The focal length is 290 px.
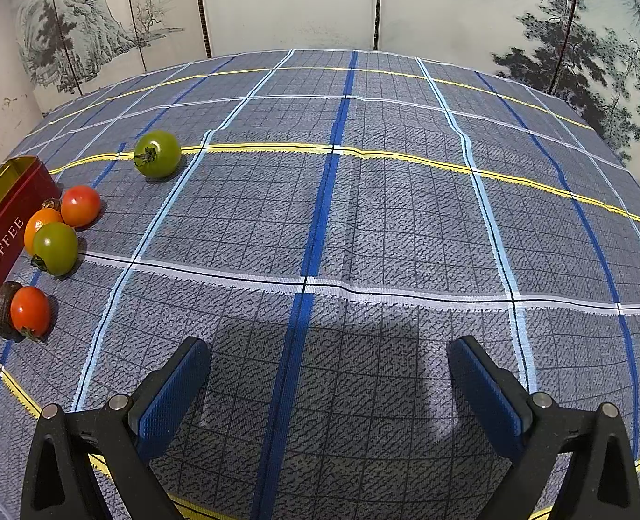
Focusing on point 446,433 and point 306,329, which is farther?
point 306,329

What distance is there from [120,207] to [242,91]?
19.6 cm

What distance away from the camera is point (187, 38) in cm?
65.1

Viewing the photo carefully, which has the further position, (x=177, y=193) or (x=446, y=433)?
(x=177, y=193)

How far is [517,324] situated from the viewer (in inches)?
4.43

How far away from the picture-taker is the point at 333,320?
0.120 m

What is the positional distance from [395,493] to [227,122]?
0.285 meters

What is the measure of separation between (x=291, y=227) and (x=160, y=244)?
0.079m

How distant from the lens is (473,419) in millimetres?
90

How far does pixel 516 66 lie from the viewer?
478 millimetres

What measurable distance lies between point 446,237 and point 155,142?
7.82 inches

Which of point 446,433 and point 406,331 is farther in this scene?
point 406,331

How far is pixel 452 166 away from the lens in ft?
0.601

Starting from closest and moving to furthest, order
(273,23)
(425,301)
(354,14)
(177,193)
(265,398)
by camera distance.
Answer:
(265,398) → (425,301) → (177,193) → (354,14) → (273,23)

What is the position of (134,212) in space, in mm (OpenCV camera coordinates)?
(-130, -33, 168)

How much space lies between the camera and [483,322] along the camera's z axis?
4.53 inches

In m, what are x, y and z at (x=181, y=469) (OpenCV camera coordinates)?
(-0.056, 0.084, 0.082)

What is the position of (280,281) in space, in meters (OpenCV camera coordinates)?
(-0.018, 0.010, 0.133)

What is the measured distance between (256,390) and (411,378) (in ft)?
0.202

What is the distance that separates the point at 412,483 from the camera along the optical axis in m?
0.078

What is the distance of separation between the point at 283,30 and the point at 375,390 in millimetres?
863

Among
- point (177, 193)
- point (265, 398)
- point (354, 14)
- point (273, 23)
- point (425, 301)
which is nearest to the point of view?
point (265, 398)

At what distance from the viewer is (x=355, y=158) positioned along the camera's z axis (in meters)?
0.188
